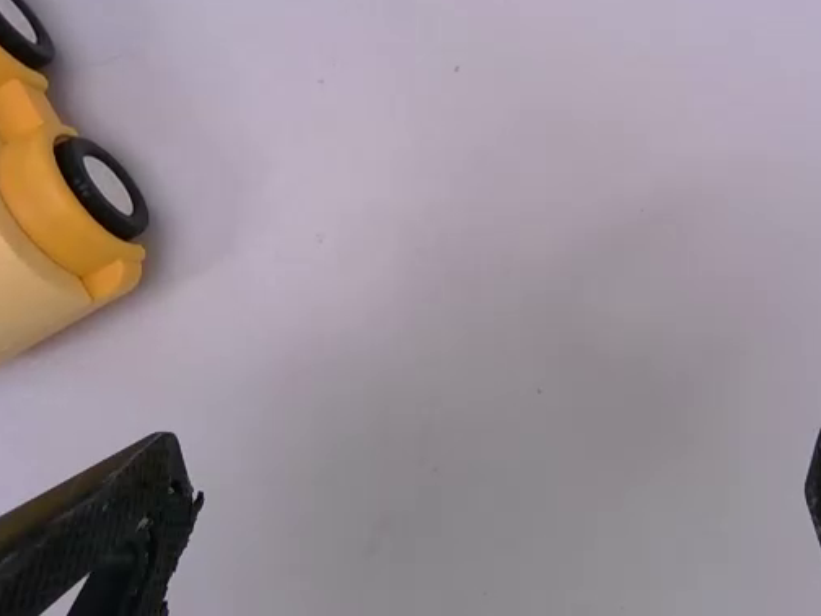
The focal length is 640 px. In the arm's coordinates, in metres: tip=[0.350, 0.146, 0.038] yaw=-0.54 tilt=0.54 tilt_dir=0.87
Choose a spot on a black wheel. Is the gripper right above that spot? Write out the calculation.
Black wheel: pixel (100, 183)
Where the gripper would land: (473, 387)
Gap right in the image ~ -0.086 m
Gap up in the image ~ 0.050 m
Image right, in the arm's axes = (cos(yaw), sin(yaw)) = (cos(-0.54), sin(-0.54)) = (0.858, -0.514)
Image up, in the arm's axes = (-sin(yaw), cos(yaw)) = (0.514, 0.858)
Move = gap right * image right + gap up * image up = -0.086 * (0.858, -0.514) + 0.050 * (0.514, 0.858) = (-0.048, 0.087) m
Target = tip + move = (0.350, 0.146) + (-0.048, 0.087) = (0.302, 0.233) m
Length of the move = sqrt((-0.048)**2 + 0.087**2) = 0.099 m
Lined up (within 0.02 m)? 0.099 >= 0.02, so no
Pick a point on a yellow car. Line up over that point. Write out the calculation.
Yellow car: pixel (61, 215)
Where the gripper would land: (473, 387)
Gap right in the image ~ -0.088 m
Gap up in the image ~ 0.042 m
Image right, in the arm's axes = (cos(yaw), sin(yaw)) = (cos(-0.54), sin(-0.54)) = (0.858, -0.514)
Image up, in the arm's axes = (-sin(yaw), cos(yaw)) = (0.514, 0.858)
Move = gap right * image right + gap up * image up = -0.088 * (0.858, -0.514) + 0.042 * (0.514, 0.858) = (-0.054, 0.081) m
Target = tip + move = (0.350, 0.146) + (-0.054, 0.081) = (0.296, 0.227) m
Length of the move = sqrt((-0.054)**2 + 0.081**2) = 0.097 m
Lined up before the move (within 0.02 m)? 0.097 >= 0.02, so no
